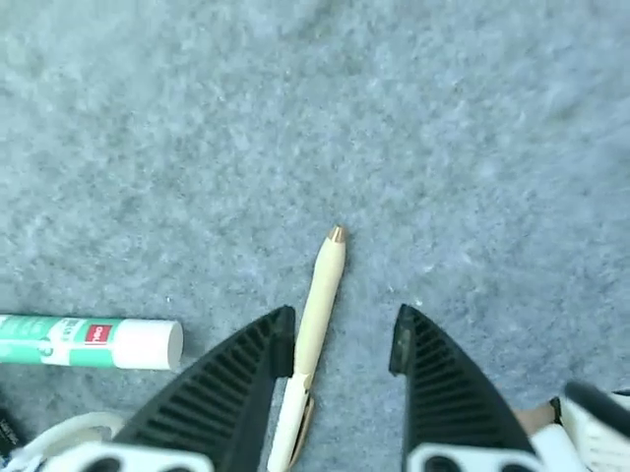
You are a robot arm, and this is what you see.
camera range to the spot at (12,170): 16.5 centimeters.
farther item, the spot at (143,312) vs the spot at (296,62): The spot at (143,312).
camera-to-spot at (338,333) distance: 19.3 centimeters.
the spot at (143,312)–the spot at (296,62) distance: 12.0 centimeters.
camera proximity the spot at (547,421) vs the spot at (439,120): The spot at (439,120).
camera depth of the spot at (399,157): 16.1 centimeters.
